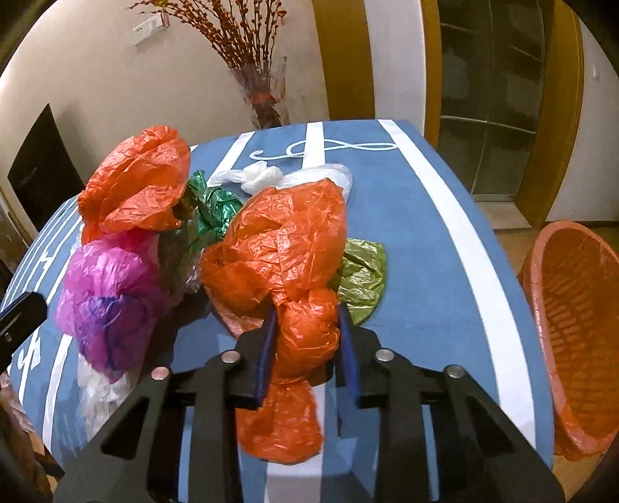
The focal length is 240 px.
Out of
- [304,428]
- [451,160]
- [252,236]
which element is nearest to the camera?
[304,428]

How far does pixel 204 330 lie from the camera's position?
146mm

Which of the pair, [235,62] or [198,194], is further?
[235,62]

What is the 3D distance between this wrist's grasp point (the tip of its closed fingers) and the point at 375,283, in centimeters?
4.9

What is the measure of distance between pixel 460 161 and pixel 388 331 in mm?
1391

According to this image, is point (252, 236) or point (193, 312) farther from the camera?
point (193, 312)

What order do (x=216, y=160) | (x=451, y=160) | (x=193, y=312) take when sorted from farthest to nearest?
(x=451, y=160) → (x=216, y=160) → (x=193, y=312)

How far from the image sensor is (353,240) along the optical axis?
17.3 cm

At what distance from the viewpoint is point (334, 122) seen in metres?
0.390

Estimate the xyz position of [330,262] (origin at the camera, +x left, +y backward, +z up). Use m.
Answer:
(-0.011, -0.127, -0.006)

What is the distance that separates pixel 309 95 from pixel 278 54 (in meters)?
0.189

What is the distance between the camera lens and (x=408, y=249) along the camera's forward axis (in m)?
0.171

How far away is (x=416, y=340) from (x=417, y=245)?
0.253ft

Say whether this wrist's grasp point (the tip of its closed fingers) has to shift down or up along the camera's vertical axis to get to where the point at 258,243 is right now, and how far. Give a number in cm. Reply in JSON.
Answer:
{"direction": "up", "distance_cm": 4.1}

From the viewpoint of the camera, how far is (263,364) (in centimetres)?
7.7

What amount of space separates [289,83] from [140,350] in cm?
83.8

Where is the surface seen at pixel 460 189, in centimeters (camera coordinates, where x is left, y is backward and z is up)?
(-16.3, -21.4, 6.7)

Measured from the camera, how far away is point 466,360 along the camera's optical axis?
0.107m

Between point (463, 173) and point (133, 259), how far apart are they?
1539 millimetres

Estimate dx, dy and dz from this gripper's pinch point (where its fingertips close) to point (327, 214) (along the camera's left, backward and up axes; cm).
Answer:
(-0.9, -0.9, 5.8)

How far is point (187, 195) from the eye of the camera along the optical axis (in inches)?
5.53

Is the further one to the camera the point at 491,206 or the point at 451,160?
the point at 491,206

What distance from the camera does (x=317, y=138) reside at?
0.339m

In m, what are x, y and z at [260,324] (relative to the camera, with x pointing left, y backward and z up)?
(0.027, -0.126, -0.040)

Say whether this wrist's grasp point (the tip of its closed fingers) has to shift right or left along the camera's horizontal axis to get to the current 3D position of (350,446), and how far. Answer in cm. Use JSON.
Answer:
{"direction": "right", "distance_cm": 1.9}

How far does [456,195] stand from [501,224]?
1388 millimetres

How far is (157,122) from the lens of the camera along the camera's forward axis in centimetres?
73.0
